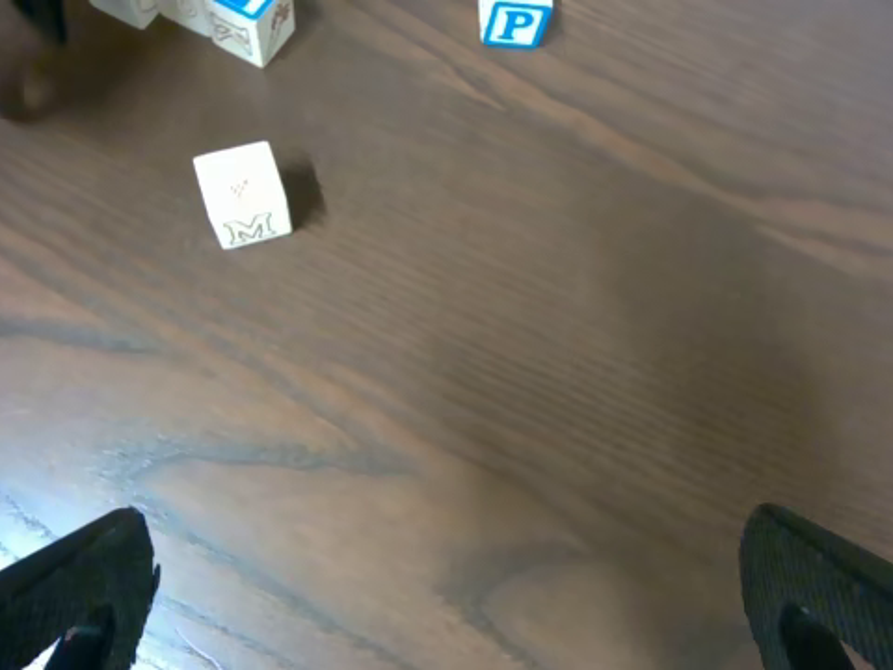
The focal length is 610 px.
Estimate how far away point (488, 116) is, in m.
0.30
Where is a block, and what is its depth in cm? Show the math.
Position in the image: (239, 174)
Edges: (231, 150), (255, 241)
Size in the image = √((255 - 231)² + (241 - 150)²) = 94 px
True size ≈ 3.8 cm
Depth = focal length × true size / size in the image = 610 × 3.8 / 94 = 24.7 cm
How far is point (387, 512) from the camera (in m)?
0.24
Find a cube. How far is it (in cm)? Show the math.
Position in the image: (259, 36)
Edges: (213, 33), (291, 33)
Size in the image = 291 - 213 = 78 px
True size ≈ 3.6 cm
Depth = focal length × true size / size in the image = 610 × 3.6 / 78 = 28.2 cm
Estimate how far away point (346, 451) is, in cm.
24.3
